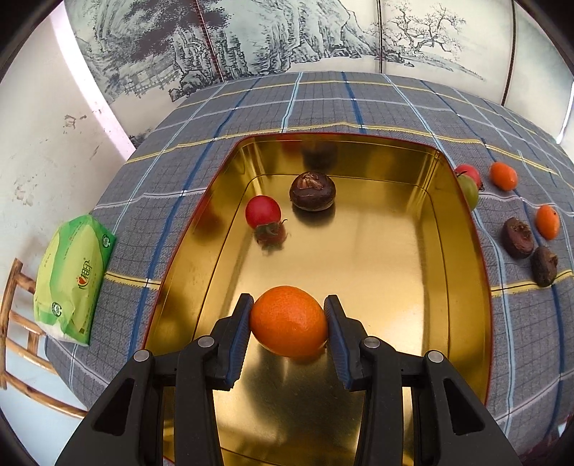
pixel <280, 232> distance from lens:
17.7 cm.
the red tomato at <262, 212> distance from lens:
15.8 cm.
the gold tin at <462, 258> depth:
10.9 cm.
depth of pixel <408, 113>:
26.4 cm.
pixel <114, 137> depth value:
65.6 cm.
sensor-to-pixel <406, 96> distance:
30.2 cm.
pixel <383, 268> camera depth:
14.7 cm.
